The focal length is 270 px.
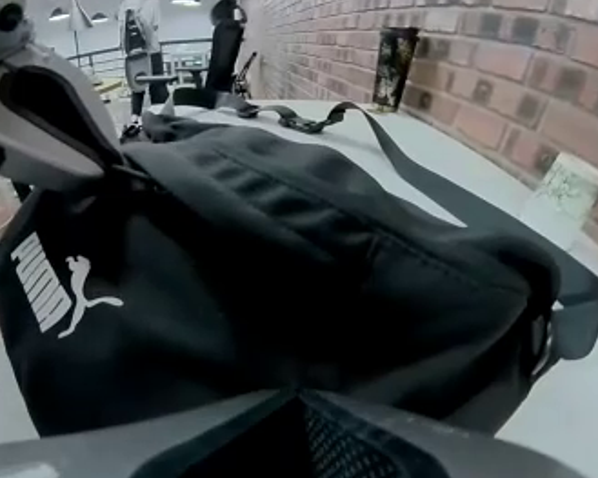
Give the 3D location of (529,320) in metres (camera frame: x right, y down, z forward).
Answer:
(0.108, 0.037, 0.103)

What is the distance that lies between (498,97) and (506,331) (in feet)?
1.55

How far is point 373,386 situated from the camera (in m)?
0.11

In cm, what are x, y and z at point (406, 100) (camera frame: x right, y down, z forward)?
(26.6, -34.8, 62.9)

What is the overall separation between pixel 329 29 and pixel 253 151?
121.7 cm

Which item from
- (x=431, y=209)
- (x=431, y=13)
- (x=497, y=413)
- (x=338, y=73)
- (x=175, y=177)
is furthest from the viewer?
(x=338, y=73)

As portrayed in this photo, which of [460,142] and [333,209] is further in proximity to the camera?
[460,142]

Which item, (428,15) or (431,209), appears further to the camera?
(428,15)

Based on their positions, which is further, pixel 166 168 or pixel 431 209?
pixel 431 209

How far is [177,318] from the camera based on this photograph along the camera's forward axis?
0.11 m

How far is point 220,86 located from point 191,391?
1918mm

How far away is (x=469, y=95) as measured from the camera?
441mm

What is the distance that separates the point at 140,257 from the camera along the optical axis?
0.406ft

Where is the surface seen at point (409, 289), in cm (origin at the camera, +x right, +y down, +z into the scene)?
(4.3, 2.0, 10.1)

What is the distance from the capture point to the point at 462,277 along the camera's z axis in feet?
0.33

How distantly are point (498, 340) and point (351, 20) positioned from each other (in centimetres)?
110.1

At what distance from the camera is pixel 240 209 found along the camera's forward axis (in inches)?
4.72

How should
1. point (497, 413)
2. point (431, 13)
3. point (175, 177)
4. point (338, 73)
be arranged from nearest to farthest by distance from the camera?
point (497, 413)
point (175, 177)
point (431, 13)
point (338, 73)

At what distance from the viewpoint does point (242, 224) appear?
4.61 inches

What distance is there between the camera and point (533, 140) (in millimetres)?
336

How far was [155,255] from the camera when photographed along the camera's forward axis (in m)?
0.12

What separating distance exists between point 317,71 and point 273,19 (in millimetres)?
1389

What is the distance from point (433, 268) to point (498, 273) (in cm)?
3.1
